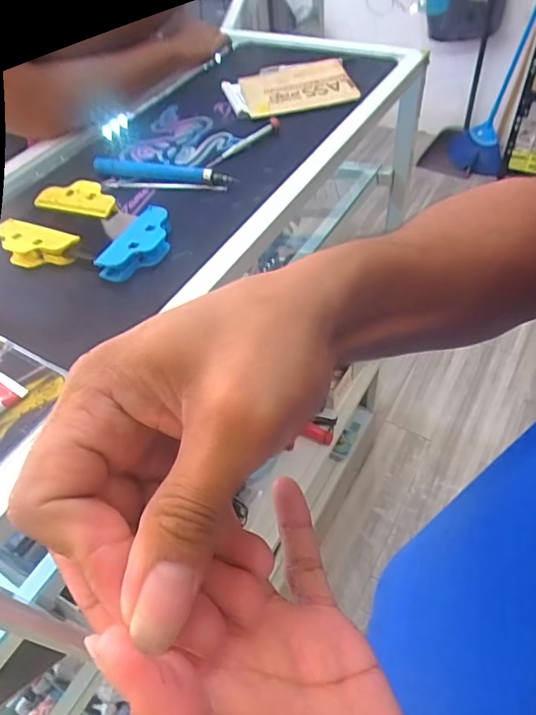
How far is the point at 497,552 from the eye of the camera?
0.772ft

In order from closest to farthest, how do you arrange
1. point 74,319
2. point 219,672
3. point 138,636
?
point 138,636 < point 219,672 < point 74,319

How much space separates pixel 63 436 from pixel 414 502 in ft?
4.487

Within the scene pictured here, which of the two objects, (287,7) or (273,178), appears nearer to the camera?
(273,178)

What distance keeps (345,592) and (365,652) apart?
1.188 m

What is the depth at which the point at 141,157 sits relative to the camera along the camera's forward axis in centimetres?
66.6

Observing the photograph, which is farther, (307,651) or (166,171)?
(166,171)

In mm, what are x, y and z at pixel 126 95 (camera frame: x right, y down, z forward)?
(-395, -732, 1351)

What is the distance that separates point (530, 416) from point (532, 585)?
1.528 metres

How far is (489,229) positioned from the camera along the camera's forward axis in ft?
0.924

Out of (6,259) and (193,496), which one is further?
(6,259)

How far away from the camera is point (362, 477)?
143.3 centimetres

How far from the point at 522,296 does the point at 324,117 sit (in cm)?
60.0

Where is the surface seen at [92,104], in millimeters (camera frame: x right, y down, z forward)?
(-331, -477, 910)

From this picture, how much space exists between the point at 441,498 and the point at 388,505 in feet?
0.496

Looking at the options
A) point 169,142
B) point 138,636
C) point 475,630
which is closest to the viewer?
point 138,636

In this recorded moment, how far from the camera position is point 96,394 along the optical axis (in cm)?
15.0

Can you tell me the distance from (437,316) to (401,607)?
0.628 feet

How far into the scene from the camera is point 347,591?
4.058 ft

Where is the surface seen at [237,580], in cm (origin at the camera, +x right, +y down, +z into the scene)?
(-1.0, 7.5, 16.1)

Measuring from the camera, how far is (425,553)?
319 millimetres

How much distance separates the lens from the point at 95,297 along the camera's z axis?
49.1 centimetres

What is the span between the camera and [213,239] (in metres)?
0.531
